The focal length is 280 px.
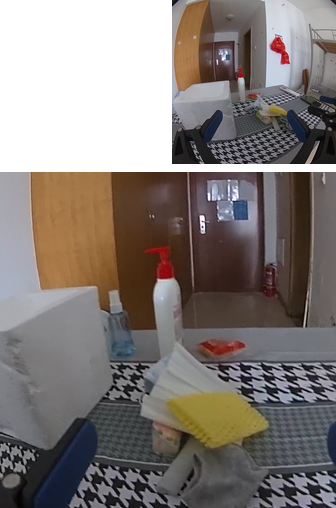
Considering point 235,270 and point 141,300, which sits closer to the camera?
point 141,300

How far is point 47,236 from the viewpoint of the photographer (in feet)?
5.050

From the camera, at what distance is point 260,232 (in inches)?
137.57

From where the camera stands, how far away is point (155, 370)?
0.330 m

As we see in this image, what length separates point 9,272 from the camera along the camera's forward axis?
1389mm

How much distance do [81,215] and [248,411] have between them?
152.0 cm

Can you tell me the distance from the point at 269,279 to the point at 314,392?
3498 mm

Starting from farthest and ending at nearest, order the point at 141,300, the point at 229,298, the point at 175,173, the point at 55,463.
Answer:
1. the point at 229,298
2. the point at 175,173
3. the point at 141,300
4. the point at 55,463

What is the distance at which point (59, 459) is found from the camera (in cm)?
8.3

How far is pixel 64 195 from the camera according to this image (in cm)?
141.5

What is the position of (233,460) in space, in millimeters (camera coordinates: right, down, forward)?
(56, 107, 224)

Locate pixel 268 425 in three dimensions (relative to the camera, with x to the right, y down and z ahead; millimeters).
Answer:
(121, 105, 312)

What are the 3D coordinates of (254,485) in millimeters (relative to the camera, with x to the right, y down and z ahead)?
(73, 130, 213)

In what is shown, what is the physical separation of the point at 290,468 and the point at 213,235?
381.4 cm

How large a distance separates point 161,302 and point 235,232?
3.565 metres

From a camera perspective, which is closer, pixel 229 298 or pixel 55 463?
pixel 55 463

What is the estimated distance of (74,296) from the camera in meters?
0.340

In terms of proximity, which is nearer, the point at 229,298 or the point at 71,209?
the point at 71,209

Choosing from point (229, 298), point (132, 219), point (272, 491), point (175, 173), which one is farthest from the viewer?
point (229, 298)

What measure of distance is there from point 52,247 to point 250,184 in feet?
9.615

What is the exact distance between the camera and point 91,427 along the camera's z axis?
108mm

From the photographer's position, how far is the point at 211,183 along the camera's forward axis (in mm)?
3372

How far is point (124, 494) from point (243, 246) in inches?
151.29
